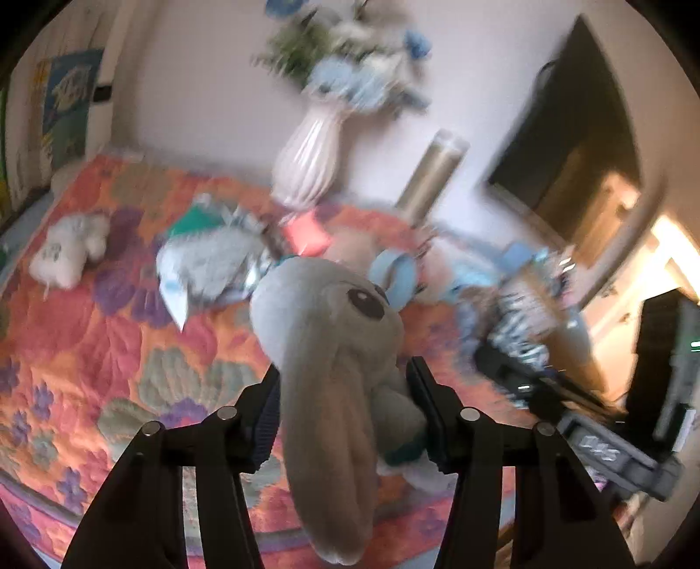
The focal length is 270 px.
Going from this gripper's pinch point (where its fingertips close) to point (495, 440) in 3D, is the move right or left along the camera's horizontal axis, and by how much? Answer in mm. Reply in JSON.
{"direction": "right", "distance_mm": 42}

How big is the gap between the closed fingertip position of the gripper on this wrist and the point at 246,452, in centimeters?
7.4

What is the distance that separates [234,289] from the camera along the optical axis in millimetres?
197

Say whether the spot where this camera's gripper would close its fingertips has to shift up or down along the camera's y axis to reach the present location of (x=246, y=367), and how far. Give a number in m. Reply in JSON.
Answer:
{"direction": "down", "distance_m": 0.020}

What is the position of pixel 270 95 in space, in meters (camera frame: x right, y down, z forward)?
(-0.124, -0.319, 0.336)

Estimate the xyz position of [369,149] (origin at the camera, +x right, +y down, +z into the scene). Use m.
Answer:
(0.042, -0.270, 0.455)

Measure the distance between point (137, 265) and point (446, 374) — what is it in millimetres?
327

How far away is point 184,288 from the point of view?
0.158 m

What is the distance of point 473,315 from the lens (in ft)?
0.497

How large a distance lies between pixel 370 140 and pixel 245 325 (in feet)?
1.336

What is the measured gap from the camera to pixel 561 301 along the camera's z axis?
0.842 ft

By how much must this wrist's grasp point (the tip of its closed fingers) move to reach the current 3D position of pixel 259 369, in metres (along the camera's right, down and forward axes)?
(-0.065, 0.022, 0.057)

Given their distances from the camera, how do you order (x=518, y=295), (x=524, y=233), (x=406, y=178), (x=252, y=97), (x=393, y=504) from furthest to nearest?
(x=524, y=233)
(x=406, y=178)
(x=252, y=97)
(x=518, y=295)
(x=393, y=504)

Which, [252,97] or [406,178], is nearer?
[252,97]

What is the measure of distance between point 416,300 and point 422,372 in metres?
0.222

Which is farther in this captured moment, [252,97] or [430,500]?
[252,97]

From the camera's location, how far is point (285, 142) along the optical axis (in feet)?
1.333

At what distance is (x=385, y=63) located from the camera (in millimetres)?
255

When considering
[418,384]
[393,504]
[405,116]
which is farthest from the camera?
[405,116]

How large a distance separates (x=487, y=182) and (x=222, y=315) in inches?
20.55

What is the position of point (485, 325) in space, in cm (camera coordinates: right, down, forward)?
(8.3, 2.0, 14.6)

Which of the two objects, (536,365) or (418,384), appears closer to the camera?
(418,384)

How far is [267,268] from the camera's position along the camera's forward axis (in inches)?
8.55

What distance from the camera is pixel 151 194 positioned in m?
0.260

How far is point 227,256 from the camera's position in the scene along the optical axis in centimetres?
18.9

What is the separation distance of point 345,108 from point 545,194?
0.539 meters

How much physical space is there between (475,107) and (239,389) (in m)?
0.613
